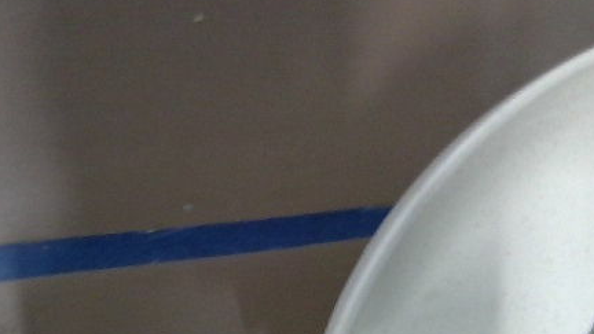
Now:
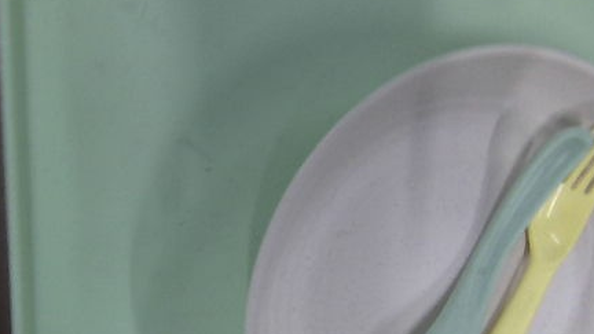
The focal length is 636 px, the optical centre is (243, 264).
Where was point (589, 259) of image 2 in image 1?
out of view
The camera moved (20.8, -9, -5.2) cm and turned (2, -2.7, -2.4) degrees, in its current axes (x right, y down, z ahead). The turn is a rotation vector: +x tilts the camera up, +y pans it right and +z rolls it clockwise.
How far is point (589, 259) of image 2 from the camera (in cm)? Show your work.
Match in image 1: out of view, so can't triangulate
Depth: about 31.6 cm
